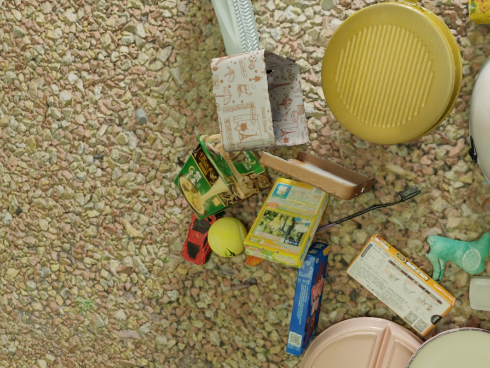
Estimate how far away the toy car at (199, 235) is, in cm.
86.0
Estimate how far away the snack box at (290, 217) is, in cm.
75.9
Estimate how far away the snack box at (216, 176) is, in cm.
80.2
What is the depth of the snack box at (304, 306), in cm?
78.1
